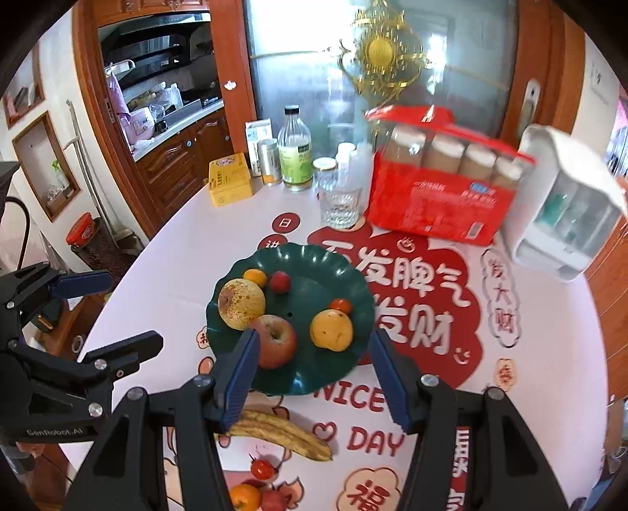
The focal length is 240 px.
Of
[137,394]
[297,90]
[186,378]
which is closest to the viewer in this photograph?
[137,394]

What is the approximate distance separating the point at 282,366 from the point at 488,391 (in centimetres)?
26.7

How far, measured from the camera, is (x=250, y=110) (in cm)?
50.2

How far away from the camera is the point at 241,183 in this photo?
50.8cm

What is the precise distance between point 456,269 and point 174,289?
0.521 meters

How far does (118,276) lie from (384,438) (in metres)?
1.516

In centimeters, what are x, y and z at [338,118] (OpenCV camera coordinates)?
(5.7, -36.0, 48.6)

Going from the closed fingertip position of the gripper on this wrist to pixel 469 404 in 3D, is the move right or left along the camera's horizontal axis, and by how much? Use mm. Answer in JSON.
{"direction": "right", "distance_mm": 55}

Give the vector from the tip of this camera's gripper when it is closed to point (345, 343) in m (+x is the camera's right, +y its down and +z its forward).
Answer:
(0.036, 0.051, 0.150)

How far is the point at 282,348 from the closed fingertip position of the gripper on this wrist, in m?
0.151

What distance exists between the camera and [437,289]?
36.6cm

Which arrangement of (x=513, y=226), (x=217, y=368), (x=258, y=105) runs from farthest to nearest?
1. (x=258, y=105)
2. (x=513, y=226)
3. (x=217, y=368)

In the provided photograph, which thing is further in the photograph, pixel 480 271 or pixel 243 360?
pixel 480 271

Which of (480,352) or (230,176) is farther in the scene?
(230,176)

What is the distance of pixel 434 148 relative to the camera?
308mm

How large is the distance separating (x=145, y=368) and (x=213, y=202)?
1.287 feet

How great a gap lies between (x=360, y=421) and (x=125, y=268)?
149.4 cm

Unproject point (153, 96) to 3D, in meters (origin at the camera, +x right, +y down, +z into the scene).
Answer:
(-1.035, -1.115, 0.959)

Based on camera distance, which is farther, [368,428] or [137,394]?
[368,428]

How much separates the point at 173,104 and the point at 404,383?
5.774ft

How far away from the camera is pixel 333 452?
0.229 meters

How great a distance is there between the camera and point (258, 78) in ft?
1.456

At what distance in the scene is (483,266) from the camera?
0.391 metres

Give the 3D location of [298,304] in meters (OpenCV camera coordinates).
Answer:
(-0.024, 0.049, 0.353)

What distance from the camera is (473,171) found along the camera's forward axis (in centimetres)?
30.6

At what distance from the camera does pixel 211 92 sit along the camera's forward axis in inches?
53.70

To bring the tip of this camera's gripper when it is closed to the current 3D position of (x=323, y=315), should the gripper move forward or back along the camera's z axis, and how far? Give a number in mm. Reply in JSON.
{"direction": "forward", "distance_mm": 163}
